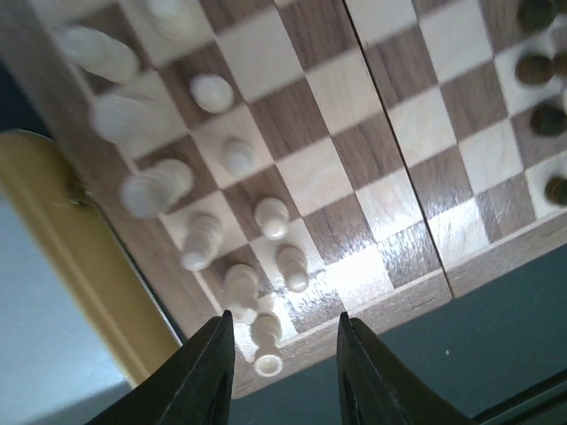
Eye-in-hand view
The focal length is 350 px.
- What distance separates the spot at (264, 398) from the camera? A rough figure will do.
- 232 millimetres
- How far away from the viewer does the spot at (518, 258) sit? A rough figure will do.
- 196 millimetres
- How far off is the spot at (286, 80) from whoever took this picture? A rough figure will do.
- 158 millimetres
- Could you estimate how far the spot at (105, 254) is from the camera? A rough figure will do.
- 171 millimetres
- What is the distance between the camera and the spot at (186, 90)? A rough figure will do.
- 156 millimetres
